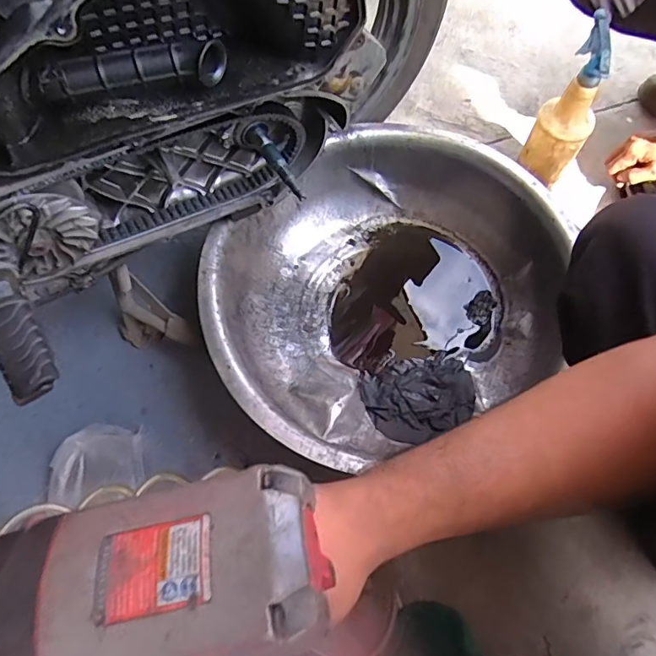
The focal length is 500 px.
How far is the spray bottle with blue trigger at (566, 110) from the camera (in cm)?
75.4
